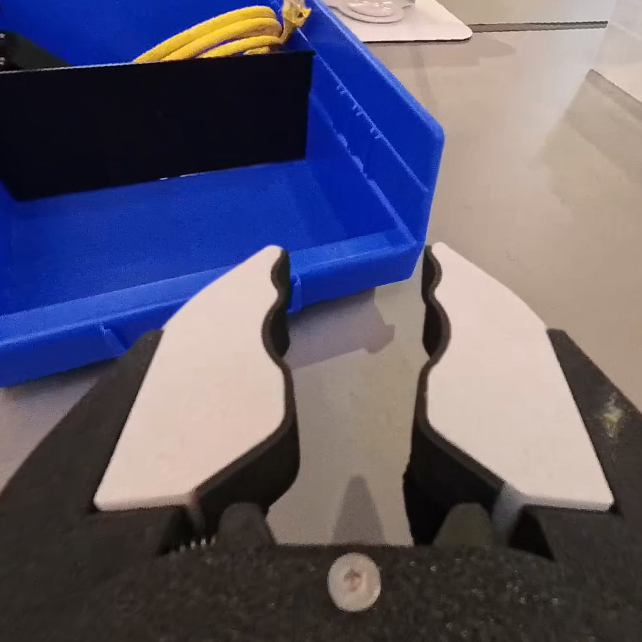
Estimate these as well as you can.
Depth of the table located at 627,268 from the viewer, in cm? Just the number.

27.0

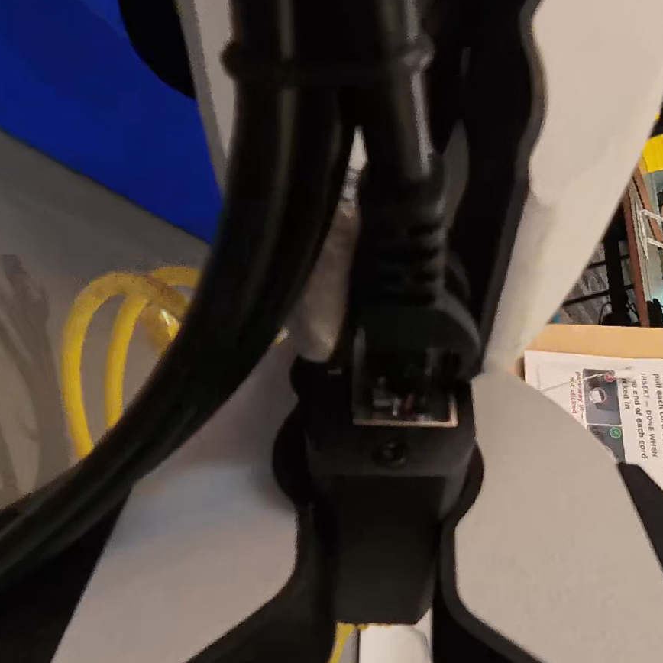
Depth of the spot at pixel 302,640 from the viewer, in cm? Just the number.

6.8

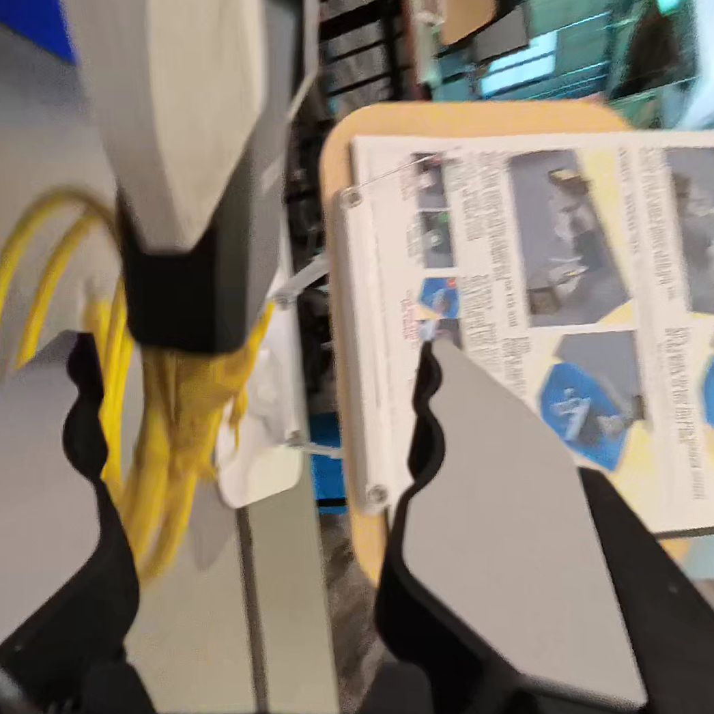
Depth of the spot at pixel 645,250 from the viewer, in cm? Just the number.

43.7

